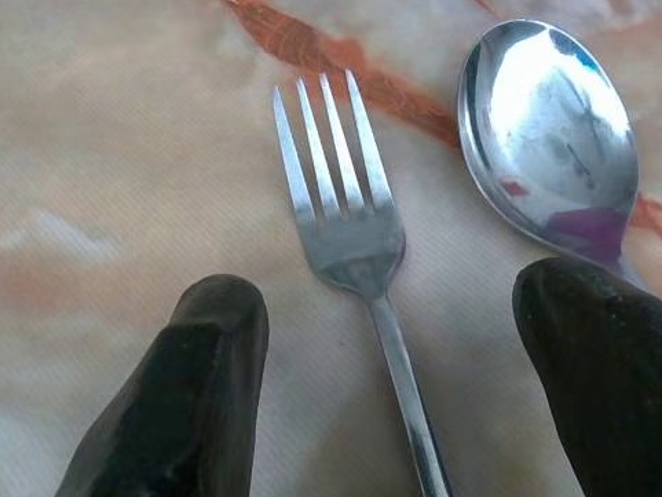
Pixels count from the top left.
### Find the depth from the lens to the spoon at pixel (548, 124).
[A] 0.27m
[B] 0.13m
[B] 0.13m

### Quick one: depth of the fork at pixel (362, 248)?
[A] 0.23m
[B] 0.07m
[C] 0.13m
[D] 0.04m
[C] 0.13m

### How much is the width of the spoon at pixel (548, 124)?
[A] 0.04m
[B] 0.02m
[A] 0.04m

